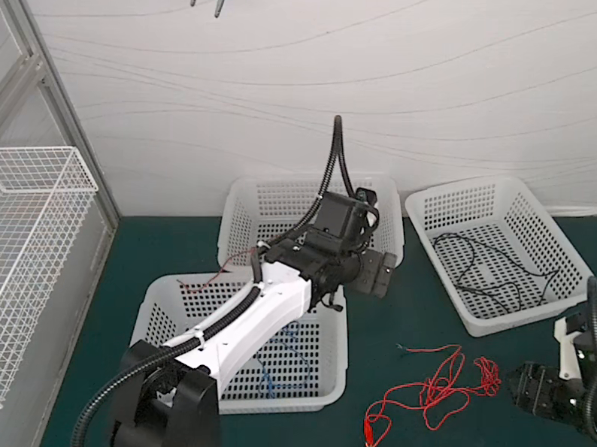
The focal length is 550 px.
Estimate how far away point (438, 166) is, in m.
1.17
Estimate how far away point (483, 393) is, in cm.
96.2
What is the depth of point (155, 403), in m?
0.54
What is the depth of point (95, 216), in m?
1.23
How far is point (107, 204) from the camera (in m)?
1.22
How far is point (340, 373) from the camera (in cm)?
88.0
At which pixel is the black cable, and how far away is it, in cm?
(489, 270), 114.3 cm
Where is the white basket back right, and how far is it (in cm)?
(492, 257), 117.1 cm
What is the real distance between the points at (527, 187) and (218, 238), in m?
0.65
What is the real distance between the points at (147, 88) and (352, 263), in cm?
56.2
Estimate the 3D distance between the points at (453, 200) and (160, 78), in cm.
62.7
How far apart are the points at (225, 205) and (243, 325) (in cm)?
61.7
